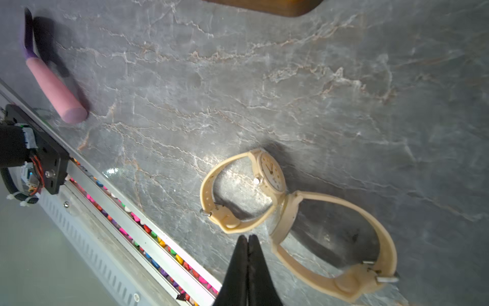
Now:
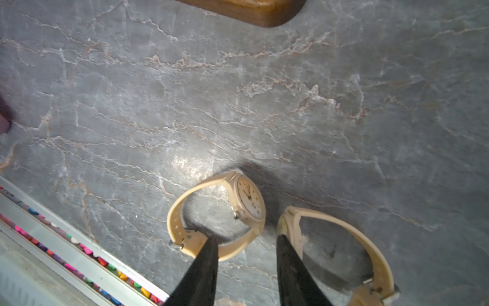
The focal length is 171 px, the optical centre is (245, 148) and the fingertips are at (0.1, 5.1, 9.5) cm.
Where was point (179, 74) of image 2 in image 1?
[214, 65]
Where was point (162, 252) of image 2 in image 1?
[194, 223]
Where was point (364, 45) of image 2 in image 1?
[393, 24]
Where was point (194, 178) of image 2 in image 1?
[223, 158]
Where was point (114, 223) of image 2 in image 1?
[157, 195]
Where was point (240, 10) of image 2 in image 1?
[269, 3]
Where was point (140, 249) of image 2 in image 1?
[176, 219]
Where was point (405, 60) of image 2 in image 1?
[441, 35]
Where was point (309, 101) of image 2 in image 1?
[333, 83]
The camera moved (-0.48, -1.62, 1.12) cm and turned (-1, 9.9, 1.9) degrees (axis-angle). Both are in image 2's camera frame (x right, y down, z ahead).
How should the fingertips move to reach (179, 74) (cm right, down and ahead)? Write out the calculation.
Same point in image 1: (214, 65)
Lens distortion: small, but non-square pixels can throw off triangulation
Estimated depth: about 13.6 cm
Right of the camera: about -5.2 cm
Down from the camera: about -5.5 cm
Offset = (right, down, depth) - fingertips = (-5.2, -5.5, 13.6) - (0.1, 5.1, 9.5) = (-5.3, -10.6, 4.1) cm
Is that point where the fingertips would close? no
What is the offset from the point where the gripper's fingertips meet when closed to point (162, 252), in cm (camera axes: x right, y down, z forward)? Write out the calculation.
Same point in image 1: (194, 223)
Lens distortion: small
Corrected for the turn = (194, 223) rotated by (1, -9.9, -1.9) degrees = (163, 227)
Shift in y = 227 - 252 = -25 px
Pixels from centre = 227 - 148 = 79 px
Depth = (focal length * move down - pixels from centre * move ahead) / shift = (171 * (-1.62) - 79 * 1.12) / (-25) = (-277.02 - 88.48) / (-25) = -365.5 / (-25) = 14.6 cm
Right of the camera: about -7.1 cm
Down from the camera: about 8.3 cm
Offset = (right, down, depth) - fingertips = (-7.1, 8.3, 14.6) - (0.1, 5.1, 9.5) = (-7.2, 3.2, 5.1) cm
Is that point where the fingertips would close? no
